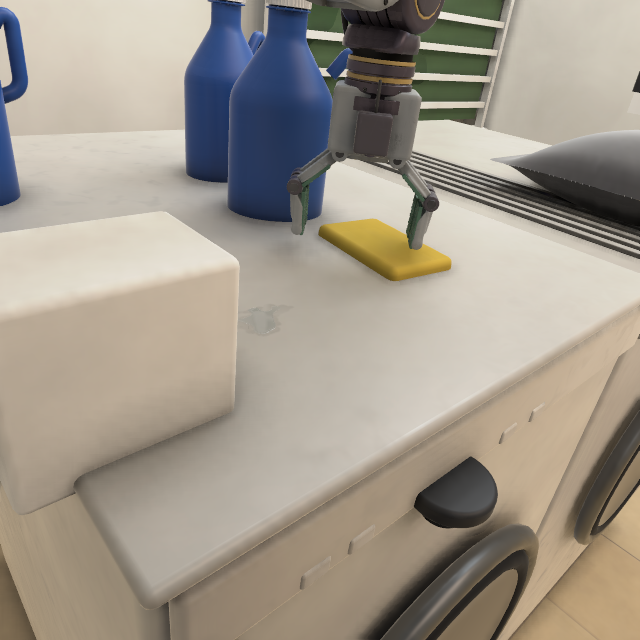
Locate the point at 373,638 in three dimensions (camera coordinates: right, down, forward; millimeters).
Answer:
(50, 300, 494)

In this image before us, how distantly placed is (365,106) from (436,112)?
1690mm

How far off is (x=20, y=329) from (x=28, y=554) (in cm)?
59.2

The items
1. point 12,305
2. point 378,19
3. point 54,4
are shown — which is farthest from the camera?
point 54,4

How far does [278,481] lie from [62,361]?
12.7 cm

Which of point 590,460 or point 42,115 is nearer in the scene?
point 590,460

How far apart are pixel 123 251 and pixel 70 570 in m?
0.28

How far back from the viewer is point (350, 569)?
0.38 meters

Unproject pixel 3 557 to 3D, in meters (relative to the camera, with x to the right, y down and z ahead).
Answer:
(-0.740, 0.556, 1.229)

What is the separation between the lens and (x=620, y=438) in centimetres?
88.5

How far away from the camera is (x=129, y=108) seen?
133.1cm

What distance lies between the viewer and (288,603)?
0.34 meters

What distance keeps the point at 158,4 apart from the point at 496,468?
1.31m

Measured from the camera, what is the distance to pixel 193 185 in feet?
2.42

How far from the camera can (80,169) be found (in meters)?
0.75

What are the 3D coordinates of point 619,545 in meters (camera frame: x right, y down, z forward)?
(0.828, 0.623, 1.452)

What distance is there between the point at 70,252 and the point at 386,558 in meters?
0.33

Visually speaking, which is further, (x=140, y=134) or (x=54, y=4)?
(x=54, y=4)

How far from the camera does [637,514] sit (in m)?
1.56

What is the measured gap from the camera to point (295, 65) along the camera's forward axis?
581mm

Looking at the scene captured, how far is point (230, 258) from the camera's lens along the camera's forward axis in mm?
283

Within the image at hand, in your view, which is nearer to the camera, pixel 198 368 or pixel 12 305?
pixel 12 305

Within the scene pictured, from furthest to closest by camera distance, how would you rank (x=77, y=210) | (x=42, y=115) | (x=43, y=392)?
(x=42, y=115)
(x=77, y=210)
(x=43, y=392)
